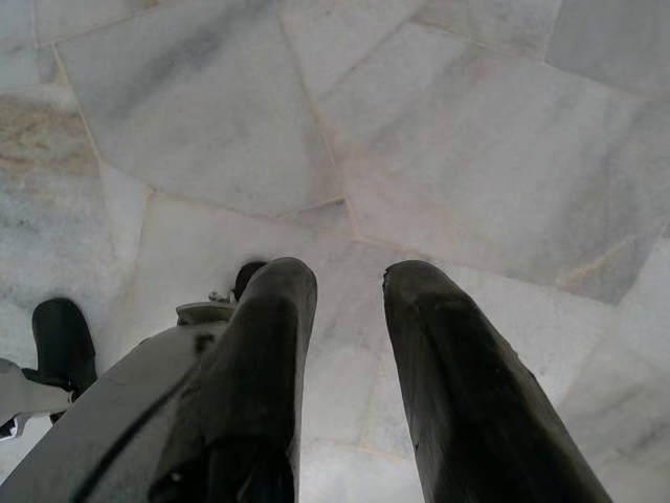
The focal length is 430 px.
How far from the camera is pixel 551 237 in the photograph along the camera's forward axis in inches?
26.21

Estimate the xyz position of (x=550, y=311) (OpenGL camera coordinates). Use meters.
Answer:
(0.344, -0.102, -0.674)

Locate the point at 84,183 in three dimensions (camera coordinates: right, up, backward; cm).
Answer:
(-36.6, 9.4, -61.3)

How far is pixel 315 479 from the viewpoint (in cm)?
67.1

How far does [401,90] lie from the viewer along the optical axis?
63.5cm

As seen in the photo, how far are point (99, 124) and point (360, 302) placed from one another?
1.523 feet

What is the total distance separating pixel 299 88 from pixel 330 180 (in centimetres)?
14.2

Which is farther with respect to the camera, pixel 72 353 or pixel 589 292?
pixel 589 292

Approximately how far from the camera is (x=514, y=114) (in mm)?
650

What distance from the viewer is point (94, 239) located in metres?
0.619

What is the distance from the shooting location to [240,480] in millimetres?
71

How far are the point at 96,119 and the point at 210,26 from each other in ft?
0.700

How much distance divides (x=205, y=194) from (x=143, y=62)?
8.18 inches

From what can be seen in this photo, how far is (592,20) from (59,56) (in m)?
0.798

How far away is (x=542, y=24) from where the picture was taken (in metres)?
0.644

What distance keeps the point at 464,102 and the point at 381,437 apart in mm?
538

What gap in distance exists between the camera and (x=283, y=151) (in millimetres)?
628

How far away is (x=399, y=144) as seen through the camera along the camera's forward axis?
64.0cm

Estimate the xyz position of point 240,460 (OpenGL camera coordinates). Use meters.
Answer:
(-0.016, -0.036, -0.071)
